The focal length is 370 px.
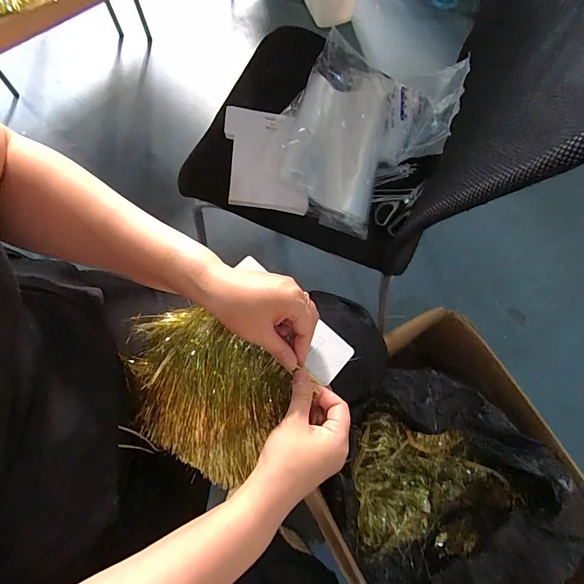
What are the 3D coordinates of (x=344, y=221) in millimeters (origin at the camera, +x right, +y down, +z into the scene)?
(90, -120, 637)

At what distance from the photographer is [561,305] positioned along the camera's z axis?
3.424ft

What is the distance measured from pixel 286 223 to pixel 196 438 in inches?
14.97

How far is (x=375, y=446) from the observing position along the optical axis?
29.48 inches

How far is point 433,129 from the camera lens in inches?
22.88

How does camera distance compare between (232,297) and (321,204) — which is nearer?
(232,297)

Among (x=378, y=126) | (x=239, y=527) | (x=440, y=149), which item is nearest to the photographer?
(x=239, y=527)

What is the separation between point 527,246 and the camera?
110.1 centimetres

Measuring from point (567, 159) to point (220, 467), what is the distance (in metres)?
0.435

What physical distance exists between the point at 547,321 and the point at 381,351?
85.2 cm

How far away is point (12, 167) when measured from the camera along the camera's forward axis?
309mm

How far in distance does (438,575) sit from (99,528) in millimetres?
677

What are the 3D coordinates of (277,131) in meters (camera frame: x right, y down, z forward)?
(-0.025, -0.281, 0.652)

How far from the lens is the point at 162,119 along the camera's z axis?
4.346 feet

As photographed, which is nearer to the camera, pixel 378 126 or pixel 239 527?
pixel 239 527

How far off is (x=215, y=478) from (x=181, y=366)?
13.1cm

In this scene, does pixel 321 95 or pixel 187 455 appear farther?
pixel 321 95

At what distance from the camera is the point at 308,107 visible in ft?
2.187

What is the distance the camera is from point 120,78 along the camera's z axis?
133.5 centimetres

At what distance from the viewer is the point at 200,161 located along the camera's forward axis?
2.117ft

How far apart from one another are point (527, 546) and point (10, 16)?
1.073 m

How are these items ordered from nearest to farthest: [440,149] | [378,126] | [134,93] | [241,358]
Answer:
[241,358] < [440,149] < [378,126] < [134,93]

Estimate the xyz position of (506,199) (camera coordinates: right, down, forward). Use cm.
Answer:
(62.4, -26.9, 108.4)
